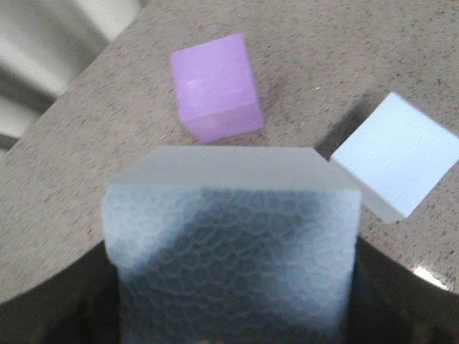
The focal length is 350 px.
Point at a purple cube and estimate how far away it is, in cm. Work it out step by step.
Position in the image: (216, 86)
Edges: (203, 43), (226, 136)
Size in the image = √((226 − 203)² + (136 − 43)²) = 96 px
Physical size ≈ 7.9 cm
Distance from the camera = focal length × physical size / size in the image = 350 × 7.9 / 96 = 28.8 cm
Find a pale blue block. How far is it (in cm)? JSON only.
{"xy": [400, 152], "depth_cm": 22.6}
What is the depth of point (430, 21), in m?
0.308
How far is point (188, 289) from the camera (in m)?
0.082
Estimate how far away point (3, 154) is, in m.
0.360
